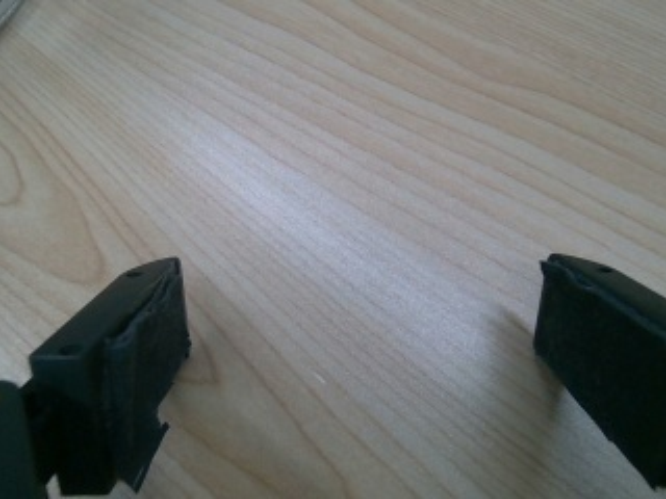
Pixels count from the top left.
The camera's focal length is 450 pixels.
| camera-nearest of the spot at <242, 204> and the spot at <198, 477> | spot at <198, 477> |
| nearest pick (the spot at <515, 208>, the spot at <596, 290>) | spot at <596, 290> |
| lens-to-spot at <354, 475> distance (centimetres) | 9 |
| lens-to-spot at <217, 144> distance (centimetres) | 13 |
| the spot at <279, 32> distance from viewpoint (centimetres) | 16 |
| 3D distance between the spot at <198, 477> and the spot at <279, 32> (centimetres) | 14 |
